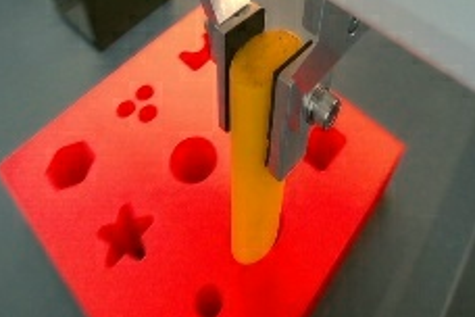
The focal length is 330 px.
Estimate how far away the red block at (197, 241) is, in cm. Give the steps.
True size ~ 24.0 cm
Edge pixels: (31, 139), (310, 310)
Size in pixels = sqrt((310 - 31)**2 + (310 - 139)**2) = 327 px
Depth = focal length * true size / size in pixels = 330 * 24.0 / 327 = 24.2 cm
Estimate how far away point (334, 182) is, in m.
0.24
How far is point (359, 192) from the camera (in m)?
0.24
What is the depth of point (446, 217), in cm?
28.8
